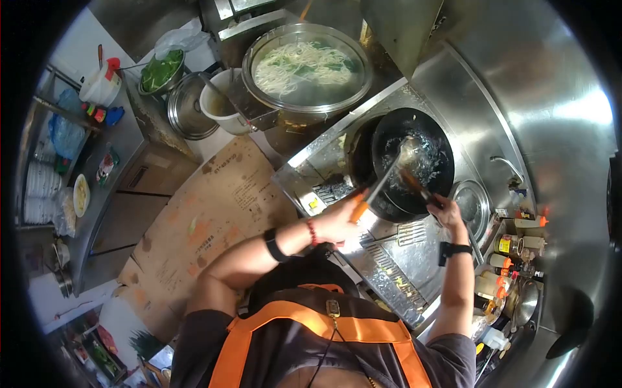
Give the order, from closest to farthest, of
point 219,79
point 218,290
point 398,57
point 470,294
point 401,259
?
point 218,290
point 470,294
point 398,57
point 401,259
point 219,79

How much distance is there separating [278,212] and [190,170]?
0.74 meters

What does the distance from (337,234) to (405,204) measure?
40.5 centimetres

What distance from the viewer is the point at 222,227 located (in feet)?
4.43

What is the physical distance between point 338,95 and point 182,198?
4.438 ft

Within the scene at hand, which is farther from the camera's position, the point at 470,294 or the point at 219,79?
the point at 219,79

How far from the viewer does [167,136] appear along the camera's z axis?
86.3 cm

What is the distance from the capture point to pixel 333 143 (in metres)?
0.69

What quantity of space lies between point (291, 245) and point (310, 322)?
138mm

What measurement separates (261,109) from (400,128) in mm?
500

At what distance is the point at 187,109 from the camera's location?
102.5cm

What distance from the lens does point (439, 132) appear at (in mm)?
615

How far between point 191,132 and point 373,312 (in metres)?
1.47

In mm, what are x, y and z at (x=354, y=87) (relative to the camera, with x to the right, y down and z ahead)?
(166, -534, 805)

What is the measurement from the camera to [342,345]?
0.20m

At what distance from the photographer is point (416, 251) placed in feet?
2.39

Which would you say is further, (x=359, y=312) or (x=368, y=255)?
(x=368, y=255)

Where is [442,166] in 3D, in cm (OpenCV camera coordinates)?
(47.4, -13.7, 64.6)

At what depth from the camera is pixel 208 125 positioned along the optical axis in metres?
1.26

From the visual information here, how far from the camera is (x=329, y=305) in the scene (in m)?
0.28

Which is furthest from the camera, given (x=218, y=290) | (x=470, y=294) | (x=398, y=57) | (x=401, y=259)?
(x=401, y=259)

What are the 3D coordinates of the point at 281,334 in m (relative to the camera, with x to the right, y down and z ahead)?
(-0.045, 0.163, 0.202)
